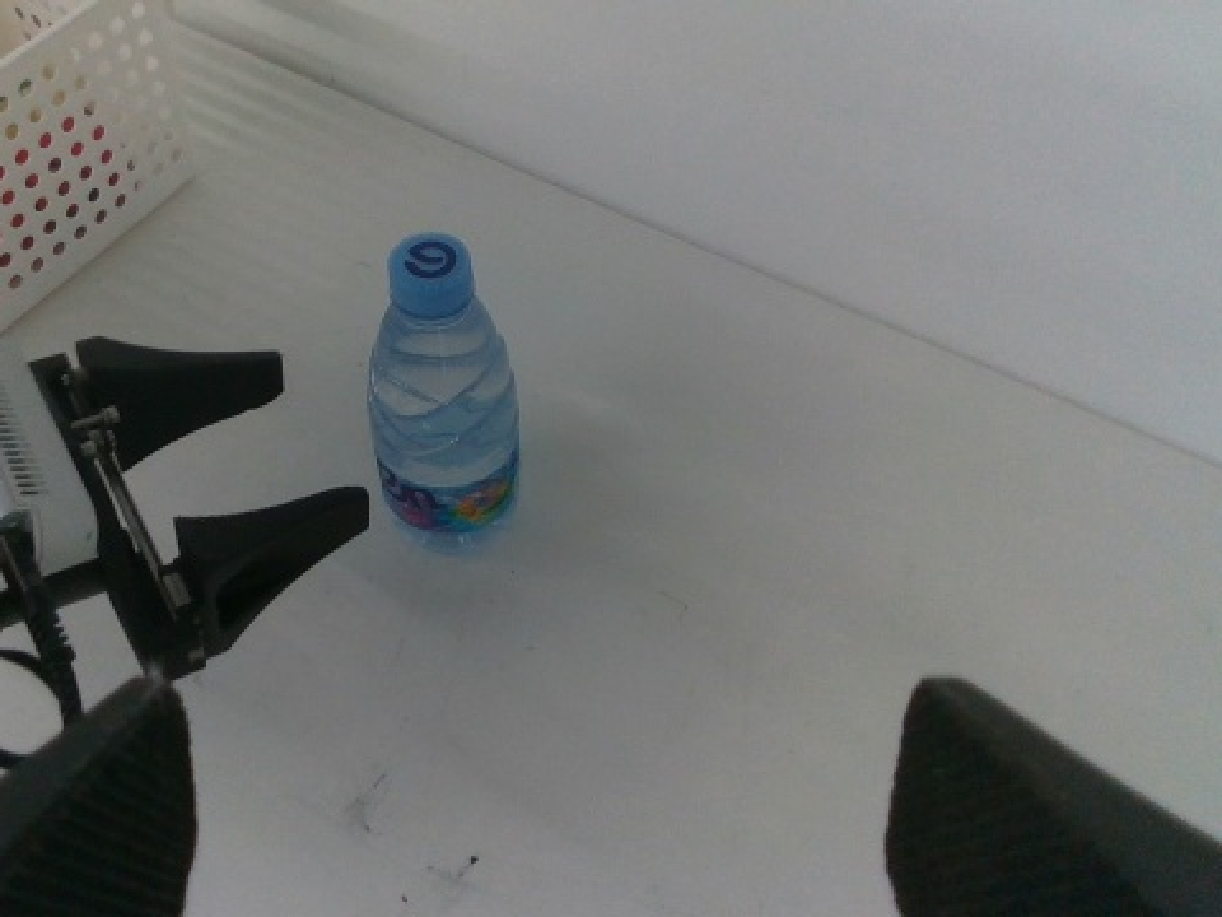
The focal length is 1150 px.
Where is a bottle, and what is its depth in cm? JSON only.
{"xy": [444, 411], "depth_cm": 45.5}
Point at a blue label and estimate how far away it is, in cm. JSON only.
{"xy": [434, 508], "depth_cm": 50.2}
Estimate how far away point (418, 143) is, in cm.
72.6
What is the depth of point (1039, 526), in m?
0.55
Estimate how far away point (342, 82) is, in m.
0.76
